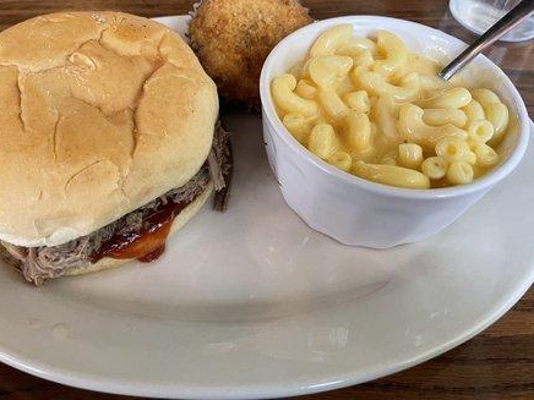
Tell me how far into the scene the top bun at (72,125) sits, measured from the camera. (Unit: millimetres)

329mm

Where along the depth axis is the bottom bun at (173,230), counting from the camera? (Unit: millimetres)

359mm

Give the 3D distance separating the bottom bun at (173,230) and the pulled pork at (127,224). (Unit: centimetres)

2.1cm

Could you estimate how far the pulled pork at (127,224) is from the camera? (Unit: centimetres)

34.6cm

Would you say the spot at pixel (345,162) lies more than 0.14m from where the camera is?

Yes

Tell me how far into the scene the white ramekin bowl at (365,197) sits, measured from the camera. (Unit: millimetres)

329mm

